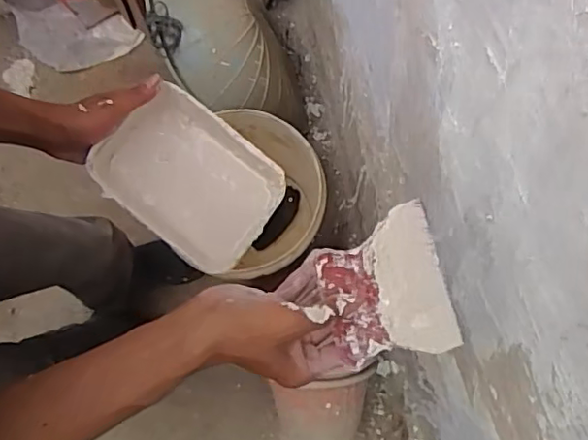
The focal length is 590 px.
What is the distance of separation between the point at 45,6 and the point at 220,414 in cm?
117.5

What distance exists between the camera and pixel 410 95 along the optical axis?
709 mm

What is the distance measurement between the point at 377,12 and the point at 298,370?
1.765 ft

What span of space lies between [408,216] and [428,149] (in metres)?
0.231

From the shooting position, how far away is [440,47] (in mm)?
554

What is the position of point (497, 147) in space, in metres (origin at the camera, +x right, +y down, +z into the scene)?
(0.165, -0.059, 0.481)

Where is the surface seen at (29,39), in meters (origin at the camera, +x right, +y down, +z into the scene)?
(-0.722, -0.494, 1.615)

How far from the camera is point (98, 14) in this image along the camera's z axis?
1546 mm

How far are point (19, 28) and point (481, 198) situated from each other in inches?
59.71

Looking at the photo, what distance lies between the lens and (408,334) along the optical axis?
46.5 centimetres

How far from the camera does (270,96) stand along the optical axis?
51.17 inches

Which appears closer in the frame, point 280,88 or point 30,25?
point 280,88

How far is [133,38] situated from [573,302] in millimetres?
1420

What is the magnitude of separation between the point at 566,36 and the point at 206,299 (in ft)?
0.952

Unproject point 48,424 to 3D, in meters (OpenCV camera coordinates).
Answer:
(-0.170, 0.142, 0.408)

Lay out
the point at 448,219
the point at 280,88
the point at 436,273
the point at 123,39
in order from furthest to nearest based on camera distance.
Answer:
the point at 123,39, the point at 280,88, the point at 448,219, the point at 436,273

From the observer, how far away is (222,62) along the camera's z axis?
117.3 centimetres

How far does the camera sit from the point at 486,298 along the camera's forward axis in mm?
590

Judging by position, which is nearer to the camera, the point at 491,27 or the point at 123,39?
the point at 491,27

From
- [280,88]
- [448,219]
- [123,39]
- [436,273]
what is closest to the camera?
[436,273]

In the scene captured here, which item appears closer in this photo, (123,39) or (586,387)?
(586,387)

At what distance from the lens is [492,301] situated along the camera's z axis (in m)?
0.575

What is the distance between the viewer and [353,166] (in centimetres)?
143.6
